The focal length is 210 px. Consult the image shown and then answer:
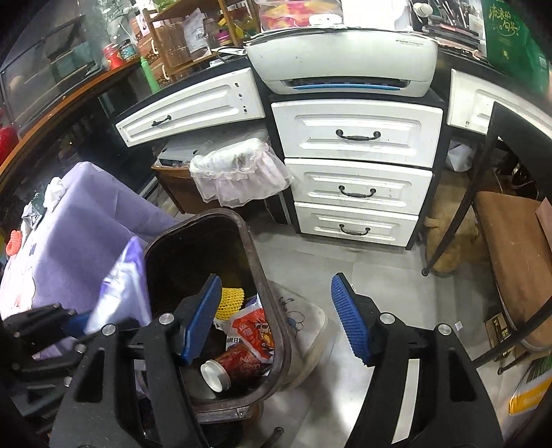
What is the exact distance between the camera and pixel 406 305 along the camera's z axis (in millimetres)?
616

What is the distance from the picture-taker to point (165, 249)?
35.3 centimetres

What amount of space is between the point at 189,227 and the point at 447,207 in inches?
30.81

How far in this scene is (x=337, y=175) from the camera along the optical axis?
579 millimetres

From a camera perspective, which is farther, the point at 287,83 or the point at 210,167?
the point at 210,167

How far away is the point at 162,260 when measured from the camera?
35.2cm

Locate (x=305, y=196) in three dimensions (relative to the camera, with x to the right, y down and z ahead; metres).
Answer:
(0.095, -0.087, 0.690)

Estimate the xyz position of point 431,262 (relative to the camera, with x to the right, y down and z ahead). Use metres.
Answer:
(0.551, 0.141, 0.596)

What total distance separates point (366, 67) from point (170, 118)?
24.37 inches

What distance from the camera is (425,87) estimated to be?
0.956 feet

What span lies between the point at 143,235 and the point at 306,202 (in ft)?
1.675

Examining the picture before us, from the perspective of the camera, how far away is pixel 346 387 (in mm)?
502

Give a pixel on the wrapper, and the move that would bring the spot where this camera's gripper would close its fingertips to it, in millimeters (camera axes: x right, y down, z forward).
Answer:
(121,293), offset (-101, 9, -25)

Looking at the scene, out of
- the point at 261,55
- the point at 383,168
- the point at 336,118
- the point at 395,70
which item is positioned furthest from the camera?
the point at 383,168

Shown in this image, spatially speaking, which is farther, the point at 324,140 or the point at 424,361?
the point at 324,140

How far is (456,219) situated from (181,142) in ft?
3.702

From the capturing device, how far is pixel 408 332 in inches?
2.56

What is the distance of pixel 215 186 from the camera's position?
0.752 metres
